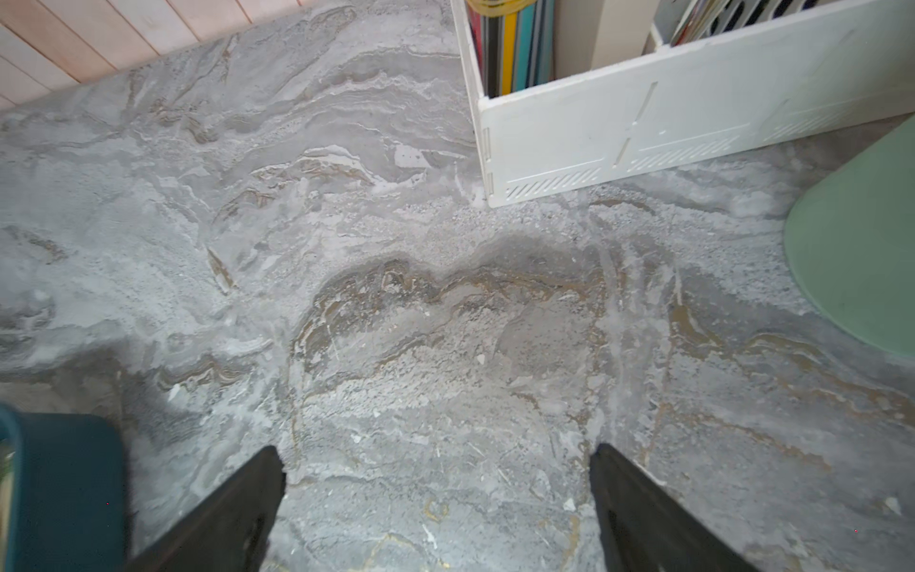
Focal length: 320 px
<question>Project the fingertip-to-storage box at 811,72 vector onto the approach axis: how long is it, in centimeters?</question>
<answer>Roughly 11.9 cm ahead of the tips.</answer>
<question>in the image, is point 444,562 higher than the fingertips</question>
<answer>No.</answer>
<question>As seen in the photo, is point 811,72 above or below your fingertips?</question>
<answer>Point 811,72 appears above the fingertips in the photo.</answer>
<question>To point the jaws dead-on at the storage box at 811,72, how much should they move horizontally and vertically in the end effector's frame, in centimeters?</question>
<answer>Translate 17.9 cm right and 10.3 cm up.</answer>
